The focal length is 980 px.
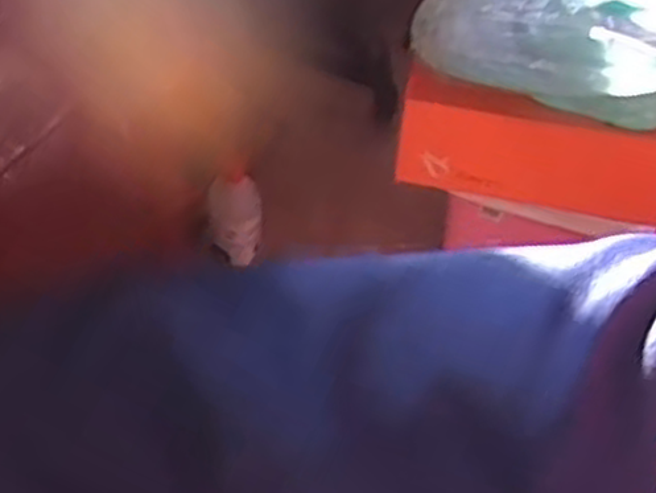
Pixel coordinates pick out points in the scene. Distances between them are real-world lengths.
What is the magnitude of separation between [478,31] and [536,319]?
0.865m

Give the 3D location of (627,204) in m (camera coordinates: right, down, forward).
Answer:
(0.335, -0.047, 1.084)

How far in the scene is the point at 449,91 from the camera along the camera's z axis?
3.353ft

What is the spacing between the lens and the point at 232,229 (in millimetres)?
1121

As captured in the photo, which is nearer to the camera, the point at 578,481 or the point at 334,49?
the point at 578,481

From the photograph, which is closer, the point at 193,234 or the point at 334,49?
the point at 193,234

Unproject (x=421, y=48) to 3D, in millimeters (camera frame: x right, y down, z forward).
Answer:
(100, -210, 1037)

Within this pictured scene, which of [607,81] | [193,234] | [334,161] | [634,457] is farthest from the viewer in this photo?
[334,161]

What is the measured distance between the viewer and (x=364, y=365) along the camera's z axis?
23.0 cm

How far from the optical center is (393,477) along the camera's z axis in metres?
0.222

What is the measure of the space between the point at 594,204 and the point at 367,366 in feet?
2.979

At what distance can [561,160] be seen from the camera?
105.2cm

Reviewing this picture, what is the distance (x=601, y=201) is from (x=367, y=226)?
0.417m

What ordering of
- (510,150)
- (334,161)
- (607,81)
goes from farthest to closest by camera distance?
(334,161)
(510,150)
(607,81)

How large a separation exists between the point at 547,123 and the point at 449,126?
103 millimetres

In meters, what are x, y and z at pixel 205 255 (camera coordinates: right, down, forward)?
(-0.145, 0.011, 1.161)

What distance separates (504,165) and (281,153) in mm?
412

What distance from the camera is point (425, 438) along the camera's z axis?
219mm

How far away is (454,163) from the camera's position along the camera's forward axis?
108.3cm

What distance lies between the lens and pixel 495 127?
3.408 ft

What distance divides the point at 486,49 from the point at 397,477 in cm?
84.2

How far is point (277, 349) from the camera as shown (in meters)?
0.242

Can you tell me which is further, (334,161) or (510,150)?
(334,161)
